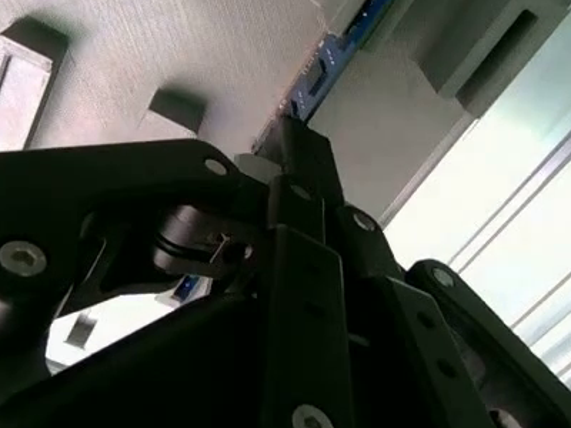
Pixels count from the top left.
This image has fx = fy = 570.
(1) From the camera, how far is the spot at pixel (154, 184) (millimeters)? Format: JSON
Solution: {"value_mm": 103}
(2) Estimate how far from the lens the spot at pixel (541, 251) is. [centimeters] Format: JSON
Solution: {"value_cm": 22}
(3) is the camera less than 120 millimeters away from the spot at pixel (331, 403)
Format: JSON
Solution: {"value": true}
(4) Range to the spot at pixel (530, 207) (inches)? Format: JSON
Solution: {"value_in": 8}
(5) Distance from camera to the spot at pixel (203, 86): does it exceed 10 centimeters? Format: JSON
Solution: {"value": true}
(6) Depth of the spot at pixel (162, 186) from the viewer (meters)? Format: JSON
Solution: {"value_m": 0.10}
